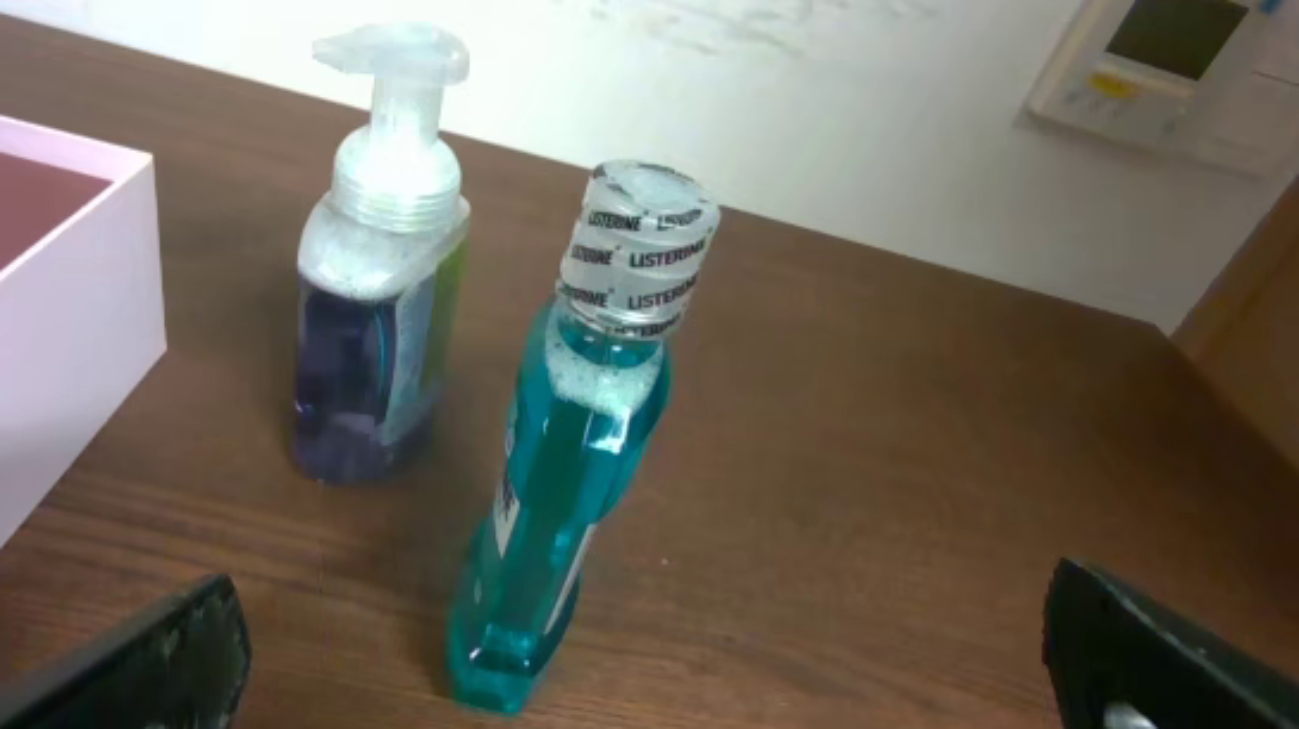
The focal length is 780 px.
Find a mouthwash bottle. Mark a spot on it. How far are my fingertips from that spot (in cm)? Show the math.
Where the fingertips would meet: pixel (613, 618), depth ≈ 9.5 cm
Mouthwash bottle: pixel (592, 379), depth ≈ 17.8 cm
Ahead = object depth − fingertip depth = 17.8 − 9.5 = 8.3 cm
Right of the fingertips ≈ -0.5 cm
Down from the fingertips ≈ -2.4 cm
Distance = √(ahead² + right² + down²) = √(8.3² + (-0.5)² + (-2.4)²) = 8.7 cm
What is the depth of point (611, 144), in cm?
60.6
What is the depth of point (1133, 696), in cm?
7.6
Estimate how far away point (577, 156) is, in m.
0.612
